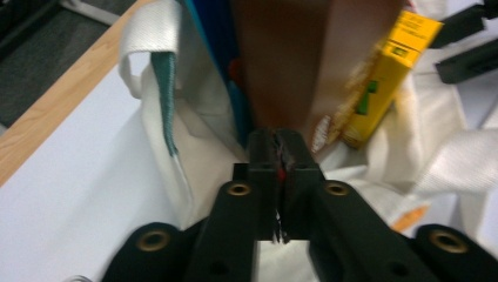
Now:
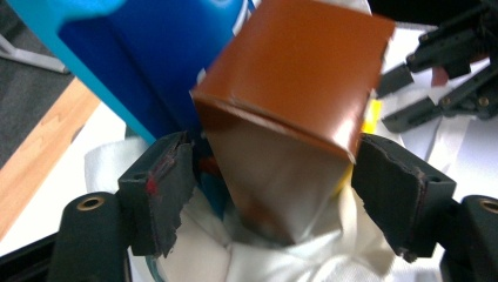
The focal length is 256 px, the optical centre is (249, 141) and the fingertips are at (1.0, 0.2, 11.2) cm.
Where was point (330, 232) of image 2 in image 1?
[353, 166]
